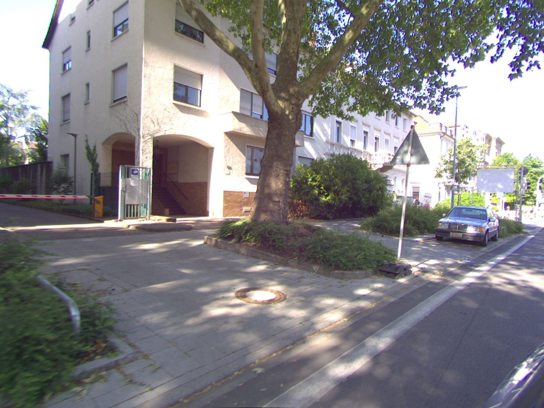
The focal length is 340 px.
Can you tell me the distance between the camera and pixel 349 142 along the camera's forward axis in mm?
29298

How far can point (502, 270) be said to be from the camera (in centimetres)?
806

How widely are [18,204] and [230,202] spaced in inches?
614

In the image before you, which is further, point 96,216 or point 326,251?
point 96,216

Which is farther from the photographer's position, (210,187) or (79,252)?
(210,187)

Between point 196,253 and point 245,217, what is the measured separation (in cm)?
166

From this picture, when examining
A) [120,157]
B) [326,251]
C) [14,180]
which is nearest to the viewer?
[326,251]

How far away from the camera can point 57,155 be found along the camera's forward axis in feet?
72.8

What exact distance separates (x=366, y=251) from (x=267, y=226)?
86.8 inches

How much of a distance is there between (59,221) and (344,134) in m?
22.4

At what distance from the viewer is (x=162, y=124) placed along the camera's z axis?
15.7 m

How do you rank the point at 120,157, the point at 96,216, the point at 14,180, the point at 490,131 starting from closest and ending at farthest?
the point at 96,216 < the point at 120,157 < the point at 14,180 < the point at 490,131

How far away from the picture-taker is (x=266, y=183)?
27.7 feet

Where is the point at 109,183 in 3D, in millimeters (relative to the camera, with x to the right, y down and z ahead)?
(-8891, -1079, 18035)

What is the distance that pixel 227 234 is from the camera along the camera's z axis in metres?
8.32

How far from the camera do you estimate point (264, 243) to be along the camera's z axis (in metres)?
7.92

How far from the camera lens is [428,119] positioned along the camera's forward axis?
55.9 m

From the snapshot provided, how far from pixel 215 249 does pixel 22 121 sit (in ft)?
170

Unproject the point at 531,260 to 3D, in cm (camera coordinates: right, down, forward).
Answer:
(693, 147, 941)

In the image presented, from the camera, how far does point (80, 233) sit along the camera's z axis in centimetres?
970

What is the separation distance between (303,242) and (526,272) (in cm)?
506

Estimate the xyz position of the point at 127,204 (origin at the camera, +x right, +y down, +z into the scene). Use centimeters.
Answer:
(-666, 2, 1526)

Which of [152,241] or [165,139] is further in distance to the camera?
[165,139]
